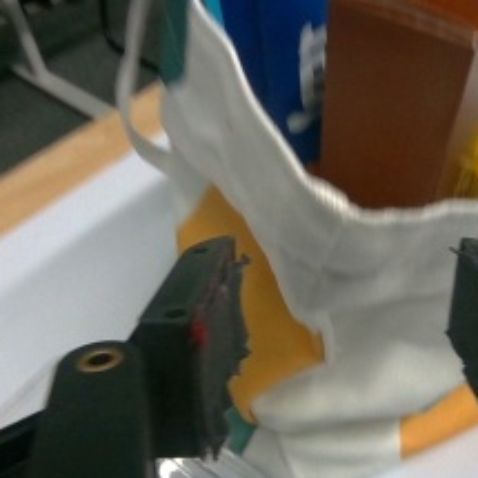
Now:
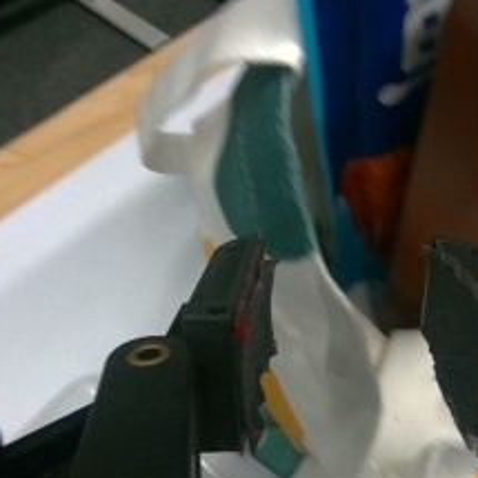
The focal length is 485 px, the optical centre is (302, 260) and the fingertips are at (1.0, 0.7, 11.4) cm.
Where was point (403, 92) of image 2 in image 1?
[305, 122]
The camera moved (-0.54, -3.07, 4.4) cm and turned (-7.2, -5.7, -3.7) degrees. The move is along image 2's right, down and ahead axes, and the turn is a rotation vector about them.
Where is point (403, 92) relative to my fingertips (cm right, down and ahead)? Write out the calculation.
Same point in image 1: (305, 122)
Lens distortion: small
Without the rotation = (305, 122) rotated by (7.2, 5.7, 3.7) degrees = (366, 54)
Parallax in y = 54 - 92 = -38 px
Pixels from centre = 54 - 260 = -206 px
Depth = (focal length * move down - pixels from centre * move ahead) / parallax = (485 * (-3.07) - (-206) * 4.4) / (-38) = (-1488.95 - (-906.4)) / (-38) = -582.55 / (-38) = 15.3 cm
Right of the camera = (x - centre x) * depth / focal length = (403 - 302) * 15.3 / 485 = 3.2 cm
Down from the camera = (y - centre y) * depth / focal length = (92 - 260) * 15.3 / 485 = -5.3 cm
Offset = (right, down, depth) - fingertips = (3.2, -5.3, 15.3) - (1.0, 0.7, 11.4) = (2.2, -6.0, 3.9) cm
Between the fingers? no
